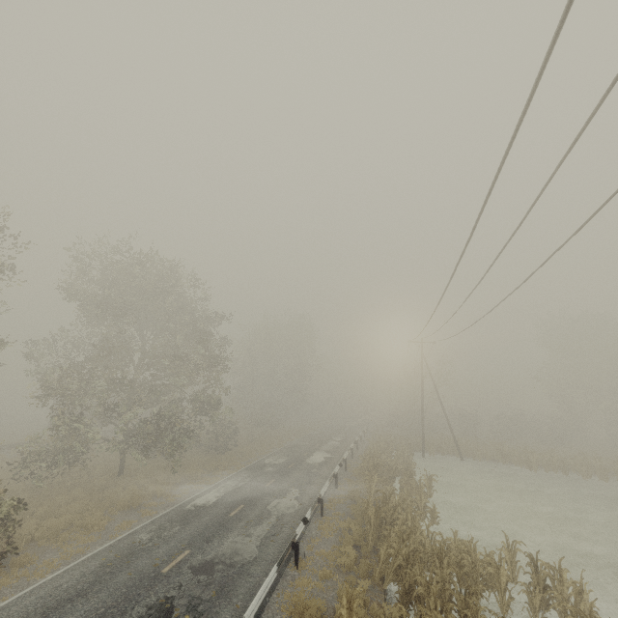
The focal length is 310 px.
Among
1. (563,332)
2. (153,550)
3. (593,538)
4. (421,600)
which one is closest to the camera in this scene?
(421,600)

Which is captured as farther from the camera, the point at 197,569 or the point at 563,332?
the point at 563,332

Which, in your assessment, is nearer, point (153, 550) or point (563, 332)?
point (153, 550)

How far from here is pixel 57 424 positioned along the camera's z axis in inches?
693

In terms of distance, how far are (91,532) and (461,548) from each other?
51.6ft

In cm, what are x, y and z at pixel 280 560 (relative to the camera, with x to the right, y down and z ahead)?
(-96, 852, 1046)

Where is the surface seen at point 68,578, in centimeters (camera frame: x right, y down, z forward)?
(-803, 899, 1030)

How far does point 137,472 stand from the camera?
75.6 ft

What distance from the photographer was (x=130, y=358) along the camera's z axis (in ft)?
77.9

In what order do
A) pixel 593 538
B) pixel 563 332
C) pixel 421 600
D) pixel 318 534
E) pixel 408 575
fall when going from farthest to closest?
pixel 563 332, pixel 593 538, pixel 318 534, pixel 408 575, pixel 421 600

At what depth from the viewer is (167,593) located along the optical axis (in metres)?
9.55

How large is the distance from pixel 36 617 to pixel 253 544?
22.4 ft

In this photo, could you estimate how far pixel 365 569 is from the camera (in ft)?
36.4

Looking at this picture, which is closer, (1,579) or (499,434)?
(1,579)

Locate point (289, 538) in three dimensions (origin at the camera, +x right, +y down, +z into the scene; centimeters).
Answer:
(-86, 998, 1345)

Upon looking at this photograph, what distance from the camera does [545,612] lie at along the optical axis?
9.35 metres

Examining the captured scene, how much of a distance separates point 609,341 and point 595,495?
85.3 ft

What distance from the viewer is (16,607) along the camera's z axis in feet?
29.3

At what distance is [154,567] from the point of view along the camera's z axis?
35.8ft

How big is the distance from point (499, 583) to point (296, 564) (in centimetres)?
678
